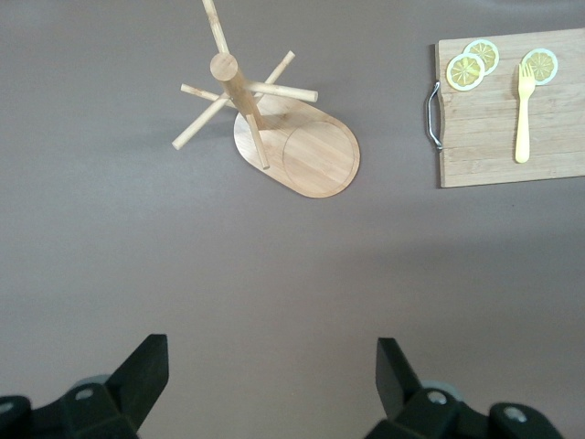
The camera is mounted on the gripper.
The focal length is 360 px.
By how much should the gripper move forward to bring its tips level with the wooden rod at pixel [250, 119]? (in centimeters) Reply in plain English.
The along-axis distance from the fingertips to the wooden rod at pixel [250, 119] works out to 31.0 centimeters.
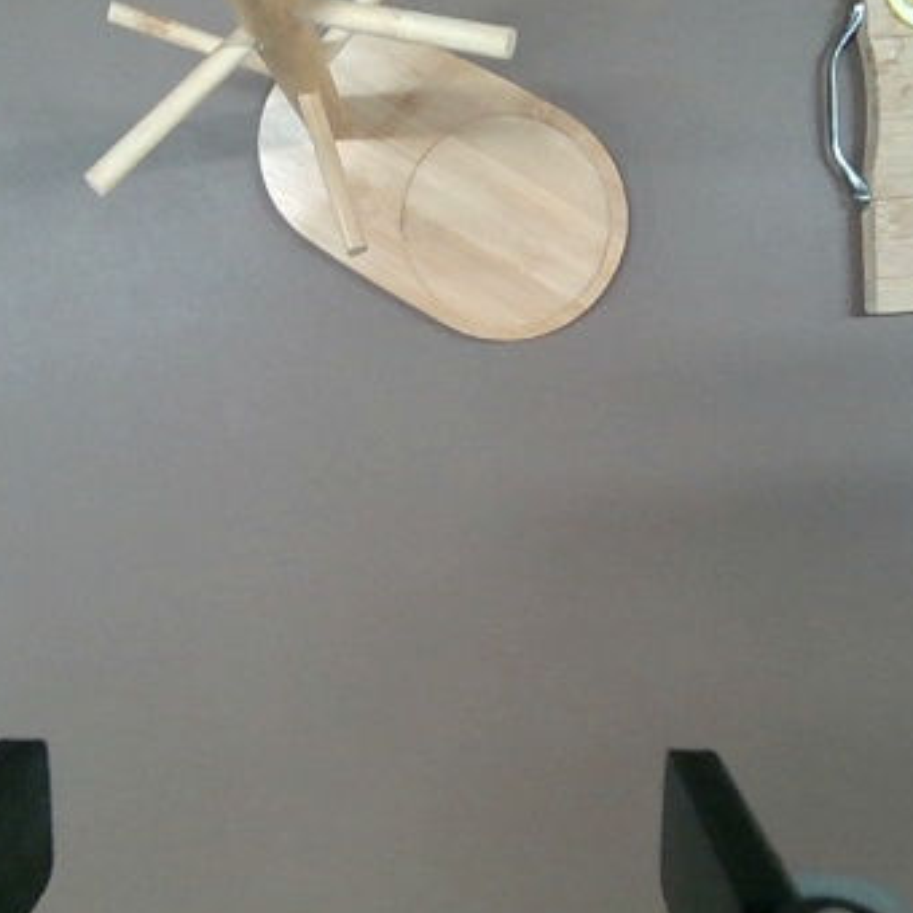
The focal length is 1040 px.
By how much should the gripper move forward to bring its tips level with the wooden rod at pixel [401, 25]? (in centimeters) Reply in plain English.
The along-axis distance from the fingertips to the wooden rod at pixel [401, 25] works out to 18.5 centimeters.
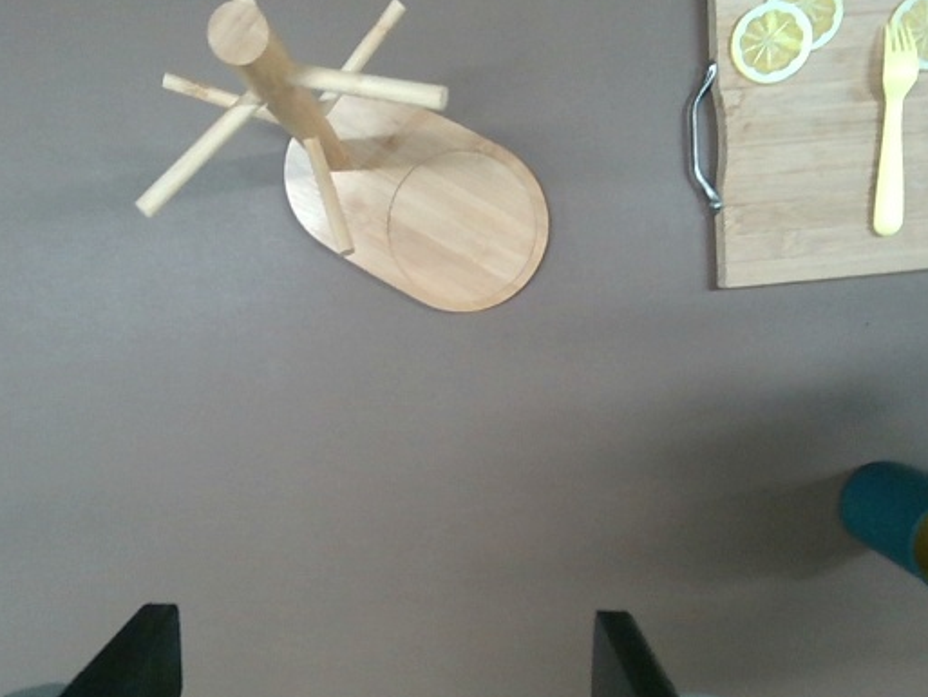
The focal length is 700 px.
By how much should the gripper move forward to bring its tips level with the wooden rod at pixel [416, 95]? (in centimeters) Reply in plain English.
The along-axis distance from the fingertips to the wooden rod at pixel [416, 95] works out to 14.6 centimeters.
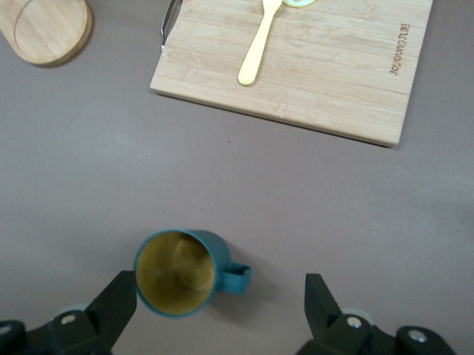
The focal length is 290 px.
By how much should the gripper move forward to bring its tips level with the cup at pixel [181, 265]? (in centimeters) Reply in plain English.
The along-axis distance from the fingertips to the cup at pixel [181, 265] works out to 19.2 centimeters.
